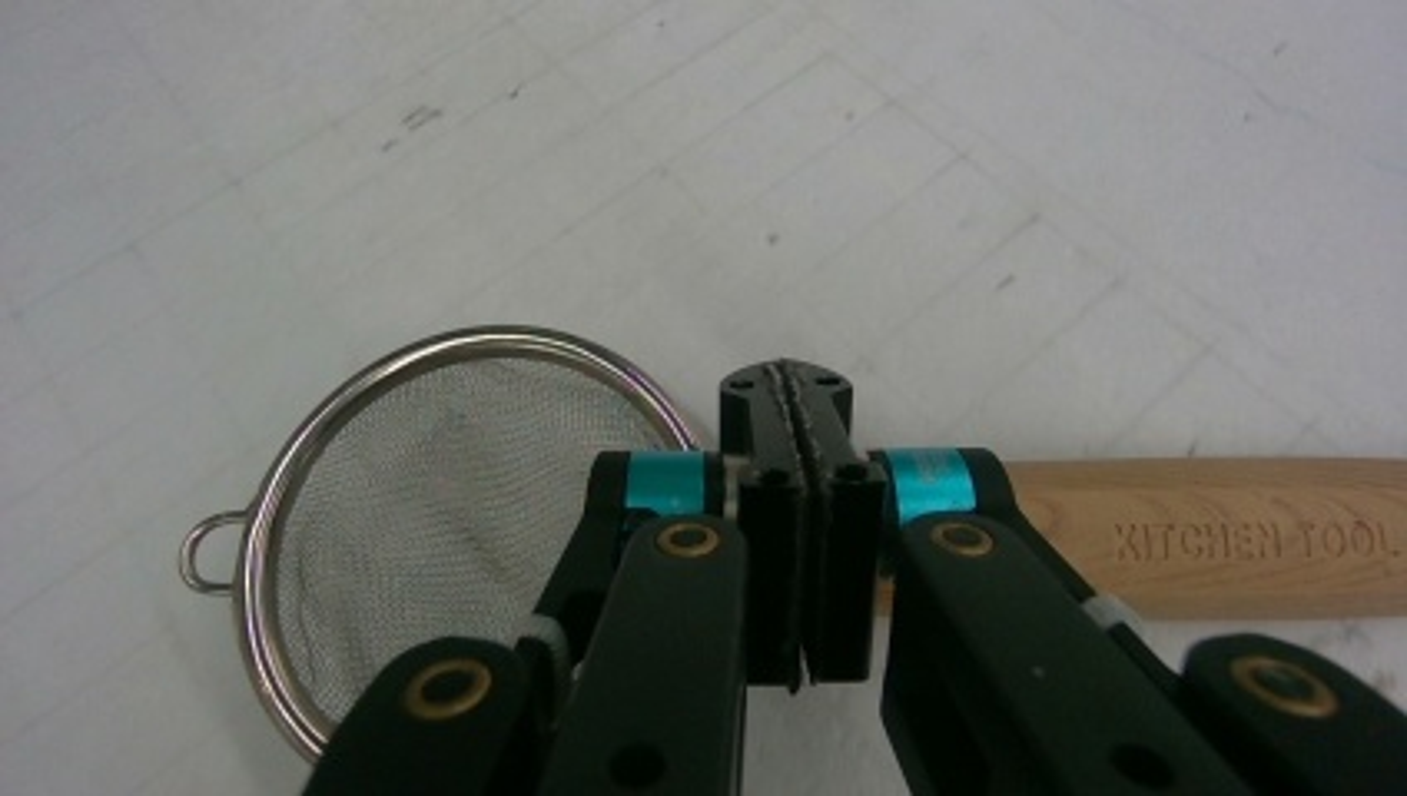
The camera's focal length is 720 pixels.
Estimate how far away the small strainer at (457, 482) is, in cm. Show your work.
True size ≈ 7.6 cm
Edges: (255, 681), (599, 345)
Size in the image = √((599 − 255)² + (681 − 345)²) = 481 px
Distance from the camera = focal length × true size / size in the image = 720 × 7.6 / 481 = 11.4 cm
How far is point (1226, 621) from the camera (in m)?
0.096
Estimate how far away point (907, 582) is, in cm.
6.9
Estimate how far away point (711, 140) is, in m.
0.153
